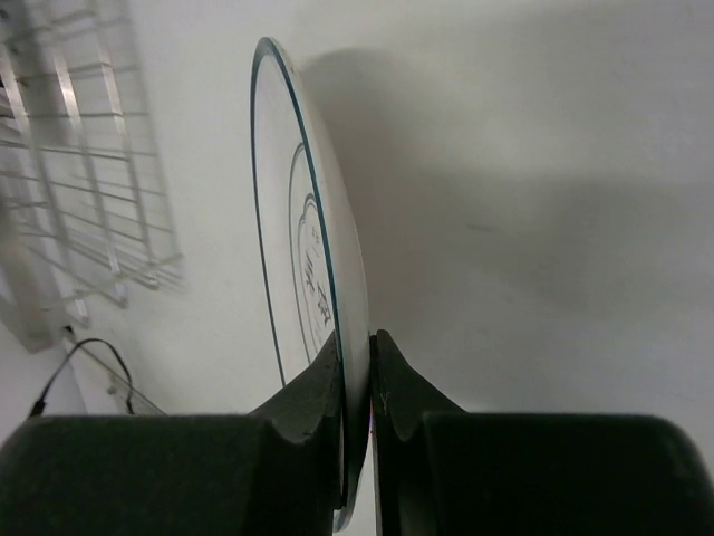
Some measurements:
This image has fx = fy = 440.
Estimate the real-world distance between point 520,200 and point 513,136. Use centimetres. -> 2.1
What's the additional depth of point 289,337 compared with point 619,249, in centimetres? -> 10.2
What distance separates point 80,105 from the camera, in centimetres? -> 38.1
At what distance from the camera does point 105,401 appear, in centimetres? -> 67.5
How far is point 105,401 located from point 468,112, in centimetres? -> 72.7
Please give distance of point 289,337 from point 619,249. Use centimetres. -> 16.3
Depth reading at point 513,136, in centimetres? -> 14.6
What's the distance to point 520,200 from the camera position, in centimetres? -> 15.1
